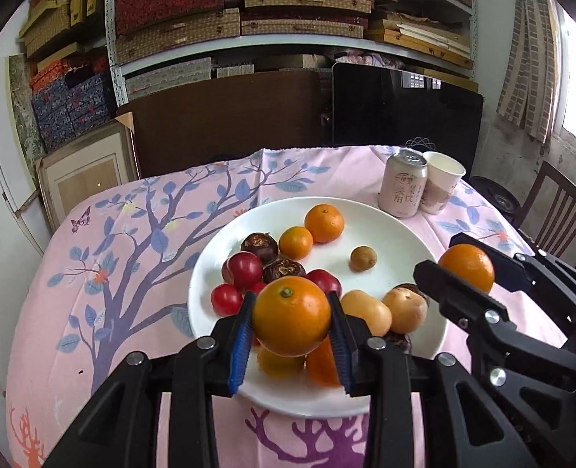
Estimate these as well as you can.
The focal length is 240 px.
The range from the camera to the small brown kiwi at [362, 258] is 0.248 meters.
The depth of the white plate at [395, 232] is 0.273 meters.
Relative to the camera, point [344, 150] sits at a depth of 0.490 meters.
In camera coordinates, point [96, 289] has a depth of 0.240 meters.
Relative to the camera, point [192, 171] sits at a depth of 0.445 meters.
The small brown kiwi at [362, 258] and the white plate at [395, 232] sit about 0.063 meters from each other.
Measured from the camera, point [469, 281] is 0.093 meters away.
